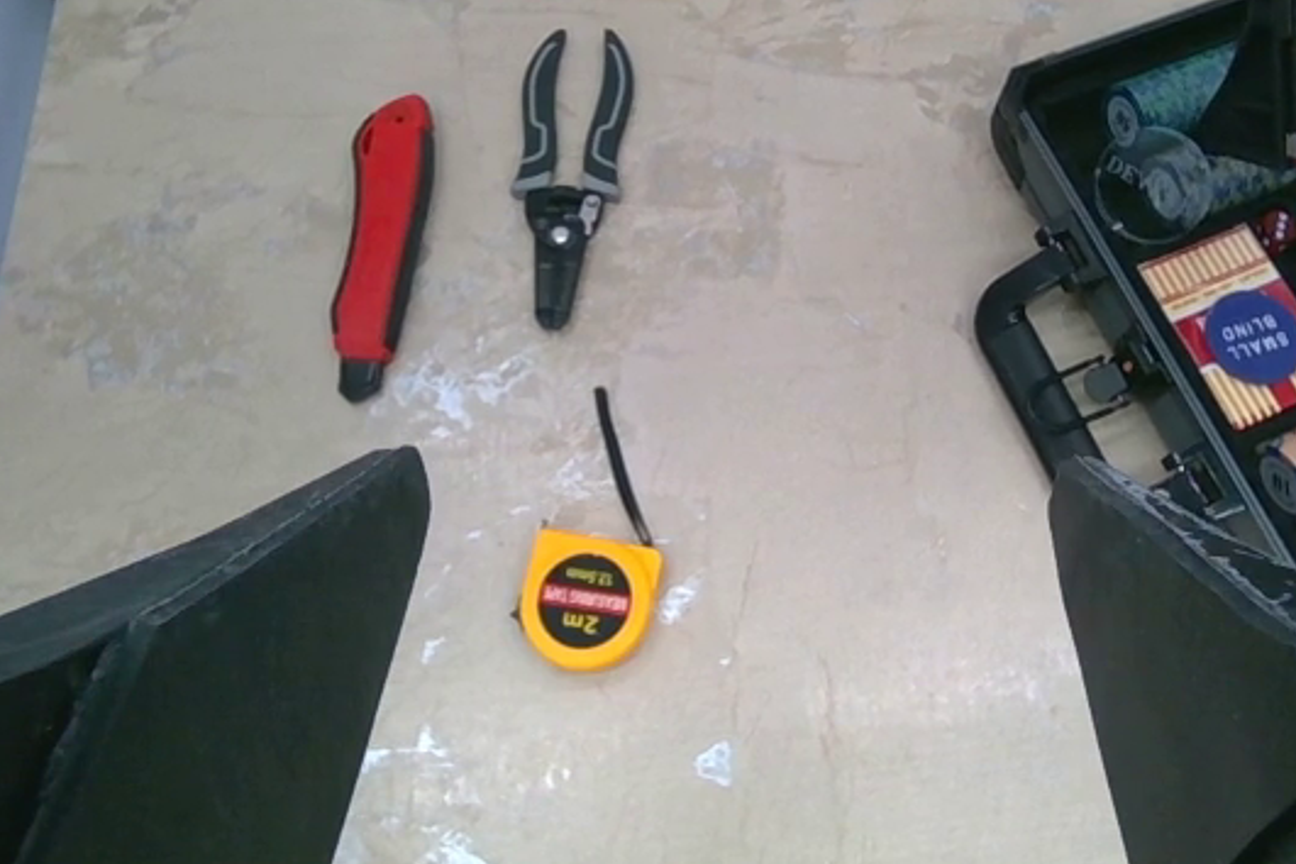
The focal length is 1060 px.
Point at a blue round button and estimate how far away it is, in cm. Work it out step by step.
Pixel: (1253, 330)
Edge pixels: (1218, 302), (1290, 374)
Size in pixels = sqrt((1290 - 1218)^2 + (374 - 302)^2) = 102 px
Actual size ≈ 4.7 cm
Depth = focal length * actual size / size in pixels = 1060 * 4.7 / 102 = 48.8 cm
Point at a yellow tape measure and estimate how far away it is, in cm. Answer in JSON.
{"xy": [591, 577], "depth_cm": 45.7}
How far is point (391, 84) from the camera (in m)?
0.577
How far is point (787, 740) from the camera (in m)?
0.454
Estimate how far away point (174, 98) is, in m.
0.568
